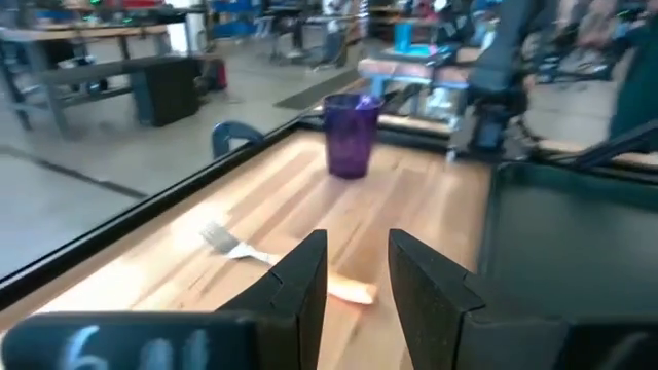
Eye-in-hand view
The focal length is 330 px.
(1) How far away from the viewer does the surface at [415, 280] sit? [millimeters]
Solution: 81mm
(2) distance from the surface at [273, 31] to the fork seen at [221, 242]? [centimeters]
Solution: 556.1cm
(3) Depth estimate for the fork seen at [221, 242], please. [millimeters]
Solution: 370mm
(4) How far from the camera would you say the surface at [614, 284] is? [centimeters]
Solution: 33.0cm
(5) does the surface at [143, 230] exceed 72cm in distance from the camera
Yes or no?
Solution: No
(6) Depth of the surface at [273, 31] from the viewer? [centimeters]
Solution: 525.5cm
